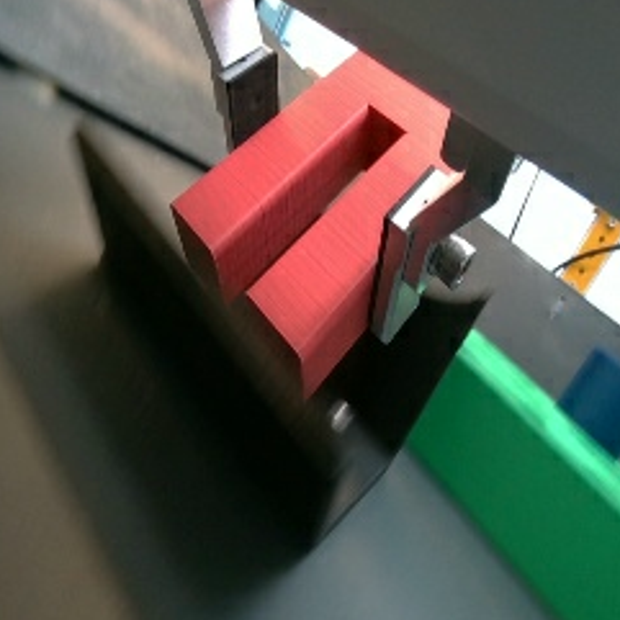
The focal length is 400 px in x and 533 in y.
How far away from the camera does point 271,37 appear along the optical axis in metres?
0.57

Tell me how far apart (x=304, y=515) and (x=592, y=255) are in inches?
23.93

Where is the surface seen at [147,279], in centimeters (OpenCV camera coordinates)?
(-5.0, -0.7, 12.3)

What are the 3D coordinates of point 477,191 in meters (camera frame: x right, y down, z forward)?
(0.042, -0.022, 0.101)

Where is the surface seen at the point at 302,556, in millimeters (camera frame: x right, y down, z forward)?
(-2, 53, 114)

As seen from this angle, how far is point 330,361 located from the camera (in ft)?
0.43

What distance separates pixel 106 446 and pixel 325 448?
56mm

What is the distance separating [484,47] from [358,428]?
0.14 metres

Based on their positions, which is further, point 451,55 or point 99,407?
point 99,407

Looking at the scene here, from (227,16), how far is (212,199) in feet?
0.16

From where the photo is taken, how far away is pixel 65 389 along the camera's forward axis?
0.335 ft

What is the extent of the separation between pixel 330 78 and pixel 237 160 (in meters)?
0.05

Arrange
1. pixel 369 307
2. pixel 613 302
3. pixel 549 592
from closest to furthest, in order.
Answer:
pixel 369 307, pixel 549 592, pixel 613 302

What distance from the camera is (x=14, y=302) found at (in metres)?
0.11

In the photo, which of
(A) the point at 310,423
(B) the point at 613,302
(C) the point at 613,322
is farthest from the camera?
(B) the point at 613,302

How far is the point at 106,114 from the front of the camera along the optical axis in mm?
310

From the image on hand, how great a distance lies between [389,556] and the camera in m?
0.14

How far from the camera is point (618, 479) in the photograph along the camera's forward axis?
0.773ft

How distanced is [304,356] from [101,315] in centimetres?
7.3

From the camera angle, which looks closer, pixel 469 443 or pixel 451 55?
pixel 451 55

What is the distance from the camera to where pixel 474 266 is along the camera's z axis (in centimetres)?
57.1

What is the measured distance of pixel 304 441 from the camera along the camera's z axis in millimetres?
88

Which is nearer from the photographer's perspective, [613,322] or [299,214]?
[299,214]
